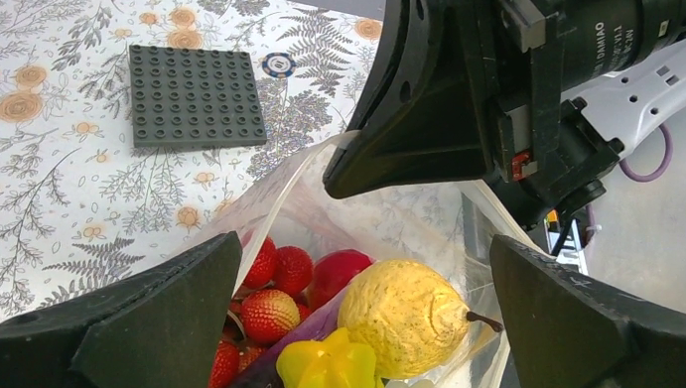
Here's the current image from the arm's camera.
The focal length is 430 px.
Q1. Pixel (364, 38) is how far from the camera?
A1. 57.3 cm

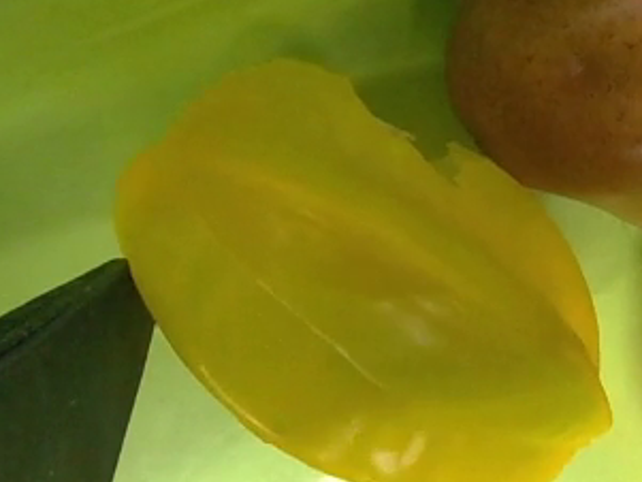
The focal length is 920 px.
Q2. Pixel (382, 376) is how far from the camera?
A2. 13.0 cm

